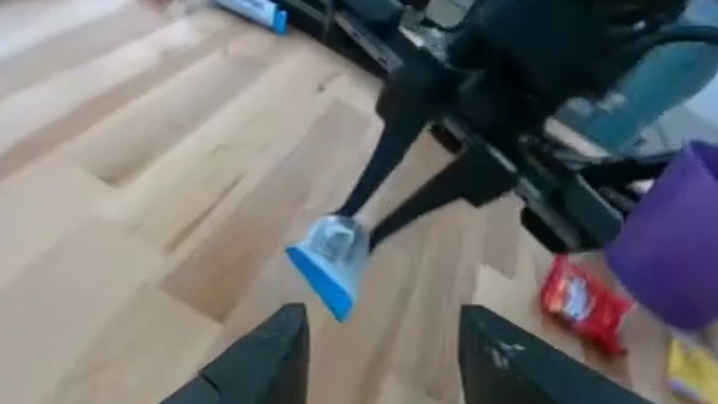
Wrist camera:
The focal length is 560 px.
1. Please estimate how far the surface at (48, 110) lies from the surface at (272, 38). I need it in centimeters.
25.6
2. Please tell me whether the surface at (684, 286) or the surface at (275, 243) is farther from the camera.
surface at (684, 286)
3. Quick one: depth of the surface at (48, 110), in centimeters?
32.7
